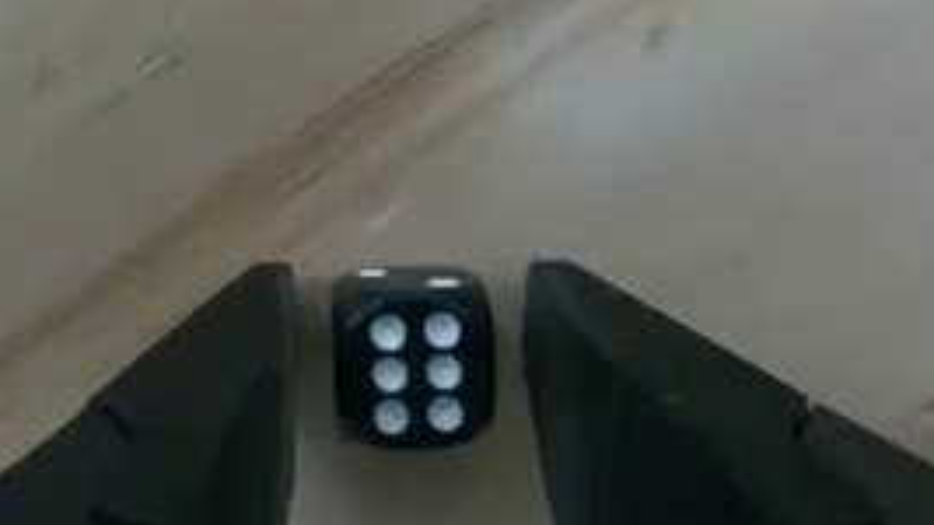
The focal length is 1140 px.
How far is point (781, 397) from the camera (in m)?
0.076
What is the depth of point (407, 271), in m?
0.107
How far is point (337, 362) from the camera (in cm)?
10.0
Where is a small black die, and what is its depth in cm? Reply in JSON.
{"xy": [418, 379], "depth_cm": 9.7}
